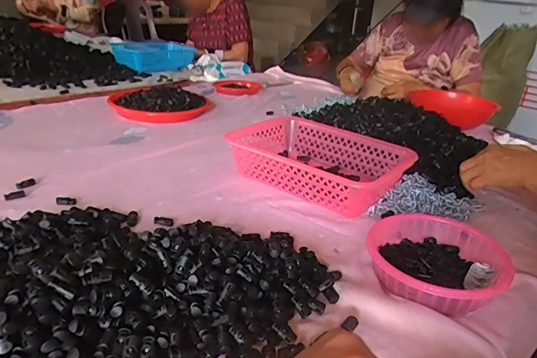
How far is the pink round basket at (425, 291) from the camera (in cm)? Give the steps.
Edge pixels: (368, 231), (509, 287)
True size ~ 19.4 cm
Size in pixels = sqrt((509 - 368)**2 + (287 - 231)**2) = 152 px
Focal length ~ 410 px
Depth = focal length * true size / size in pixels = 410 * 19.4 / 152 = 52.3 cm
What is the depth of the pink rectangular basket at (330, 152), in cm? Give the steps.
Edge pixels: (224, 136), (393, 186)
True size ~ 33.0 cm
Size in pixels = sqrt((393 - 224)**2 + (186 - 136)**2) = 176 px
Depth = focal length * true size / size in pixels = 410 * 33.0 / 176 = 76.9 cm
